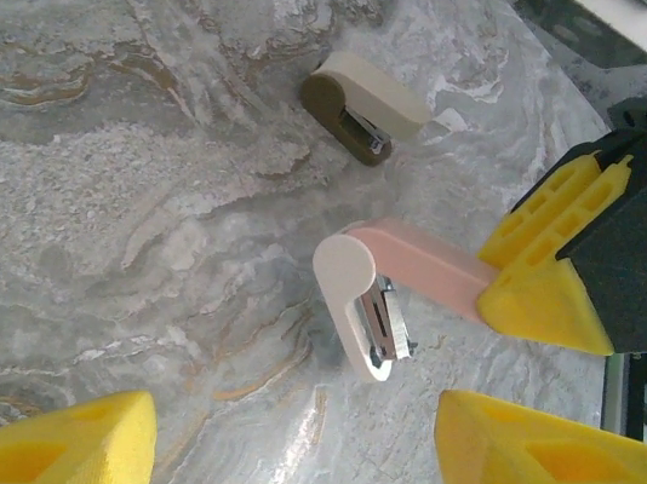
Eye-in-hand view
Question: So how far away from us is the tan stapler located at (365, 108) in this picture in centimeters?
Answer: About 25.0 cm

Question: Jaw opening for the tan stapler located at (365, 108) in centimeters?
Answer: About 5.7 cm

